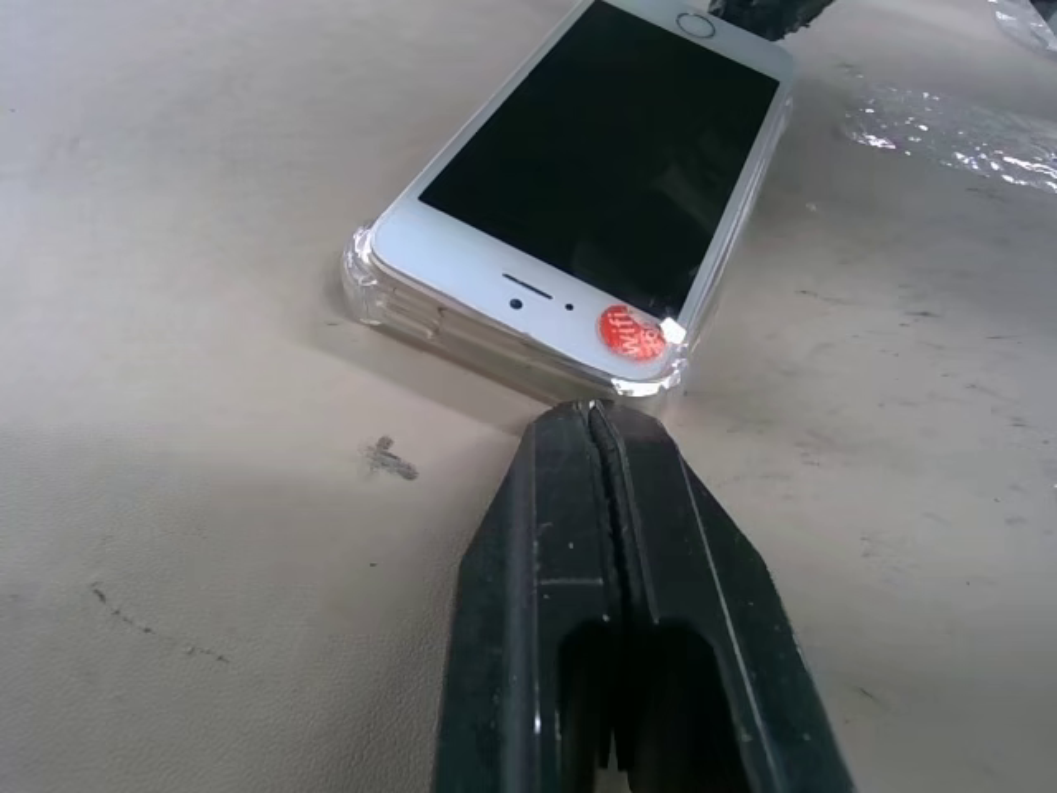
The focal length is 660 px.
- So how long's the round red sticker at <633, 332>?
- Around 1.2 centimeters, longest side.
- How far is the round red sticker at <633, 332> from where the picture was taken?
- 10.7 centimeters from the camera.
